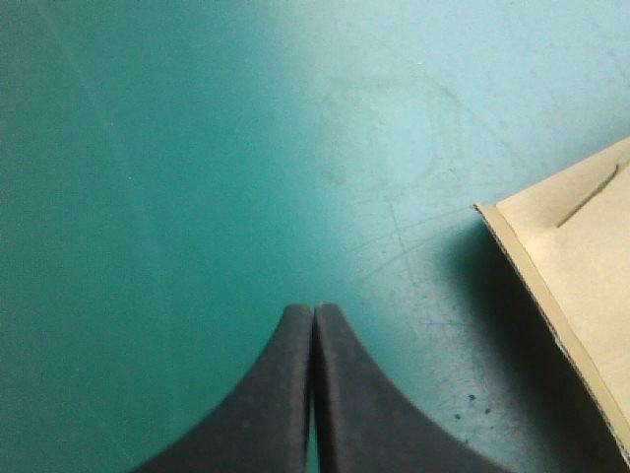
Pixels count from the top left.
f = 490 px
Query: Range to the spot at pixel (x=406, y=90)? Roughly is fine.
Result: Approximately 306 mm.
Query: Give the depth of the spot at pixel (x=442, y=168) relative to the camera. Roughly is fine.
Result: 293 mm or so.
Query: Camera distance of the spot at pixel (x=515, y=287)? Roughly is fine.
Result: I'd estimate 274 mm.
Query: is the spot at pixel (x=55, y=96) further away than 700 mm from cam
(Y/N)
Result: N
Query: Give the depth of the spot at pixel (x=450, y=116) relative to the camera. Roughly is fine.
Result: The spot at pixel (x=450, y=116) sits about 298 mm away.
